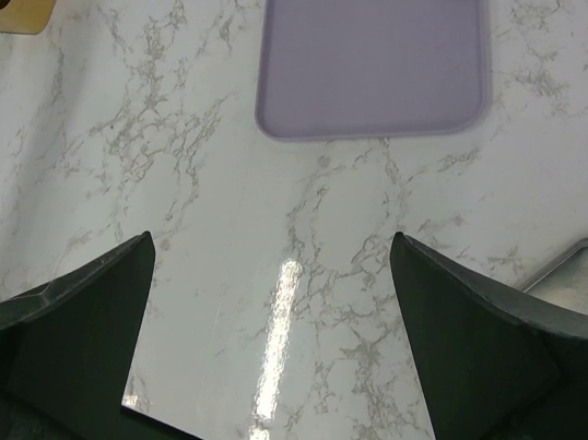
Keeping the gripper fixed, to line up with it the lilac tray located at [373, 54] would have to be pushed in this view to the left.
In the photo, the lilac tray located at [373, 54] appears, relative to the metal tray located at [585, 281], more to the left.
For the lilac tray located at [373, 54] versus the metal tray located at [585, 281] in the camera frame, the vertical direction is up.
